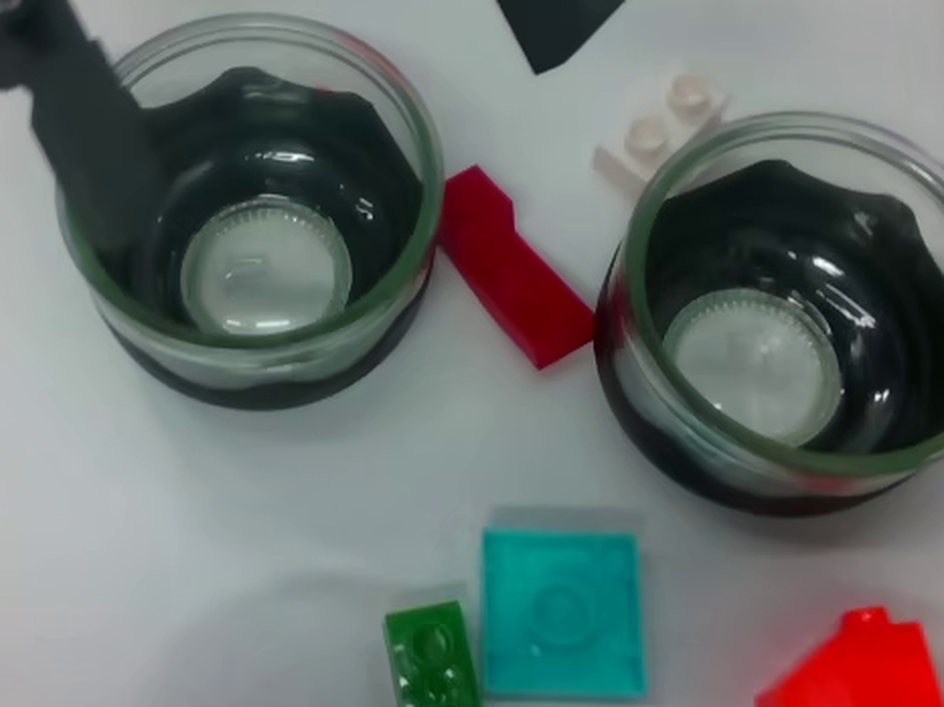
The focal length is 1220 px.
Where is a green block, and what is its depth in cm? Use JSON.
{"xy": [438, 701], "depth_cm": 25.1}
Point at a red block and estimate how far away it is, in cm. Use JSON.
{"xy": [872, 685], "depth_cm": 24.6}
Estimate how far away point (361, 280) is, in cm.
28.4
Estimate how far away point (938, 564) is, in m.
0.270
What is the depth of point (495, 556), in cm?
26.3
